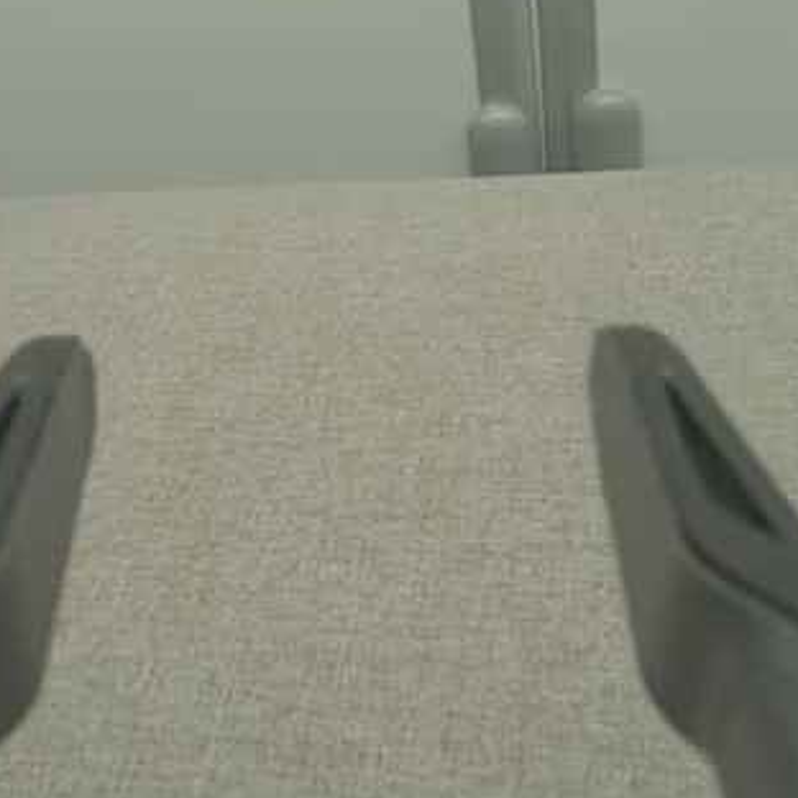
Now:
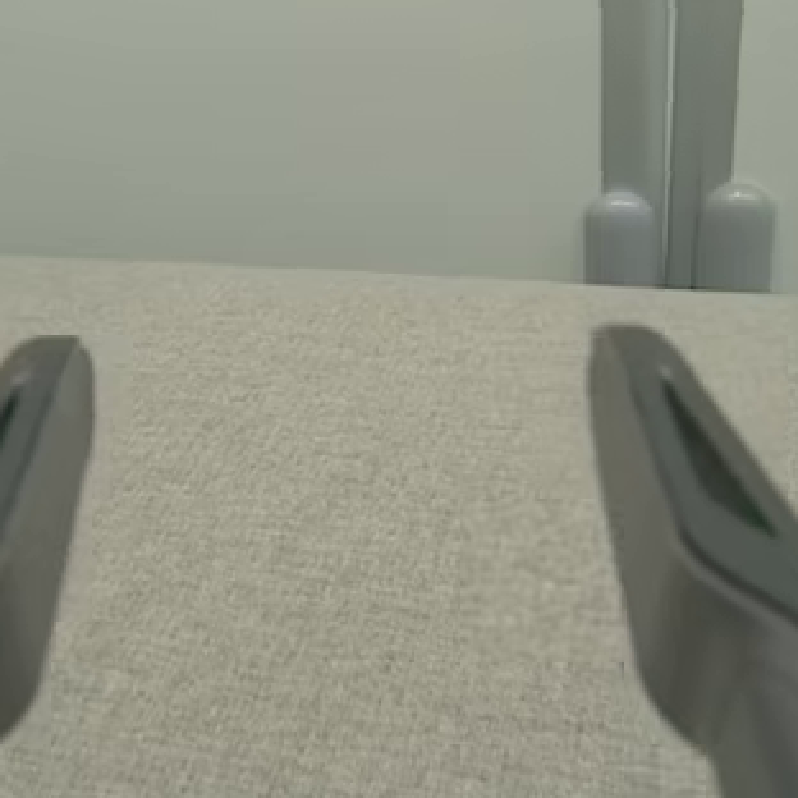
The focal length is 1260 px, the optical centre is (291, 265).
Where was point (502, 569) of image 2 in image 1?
[365, 407]
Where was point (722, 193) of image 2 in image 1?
[591, 98]
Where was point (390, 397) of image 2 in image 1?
[267, 283]
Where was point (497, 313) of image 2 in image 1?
[362, 205]
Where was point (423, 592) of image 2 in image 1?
[297, 432]
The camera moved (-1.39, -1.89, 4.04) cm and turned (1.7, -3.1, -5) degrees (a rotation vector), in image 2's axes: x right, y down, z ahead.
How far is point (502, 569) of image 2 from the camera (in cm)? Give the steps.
Same point in image 1: (365, 407)
Lens distortion: small
Corrected for the turn = (365, 407) rotated by (-1.7, 3.1, 5) degrees = (420, 455)
Parallax in y = 455 − 569 = -114 px
Pixels from centre = 455 − 265 = 190 px
Depth = (focal length × move down − pixels from centre × move ahead) / parallax = (1260 × (-1.89) − 190 × 4.04) / (-114) = (-2381.4 − 767.6) / (-114) = -3149 / (-114) = 27.6 cm
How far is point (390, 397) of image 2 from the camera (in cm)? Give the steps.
Same point in image 1: (267, 283)
Lens distortion: small
Corrected for the turn = (267, 283) rotated by (-1.7, 3.1, 5) degrees = (332, 321)
Parallax in y = 321 − 397 = -76 px
Pixels from centre = 321 − 265 = 56 px
Depth = (focal length × move down − pixels from centre × move ahead) / parallax = (1260 × (-1.89) − 56 × 4.04) / (-76) = (-2381.4 − 226.24) / (-76) = -2607.64 / (-76) = 34.3 cm
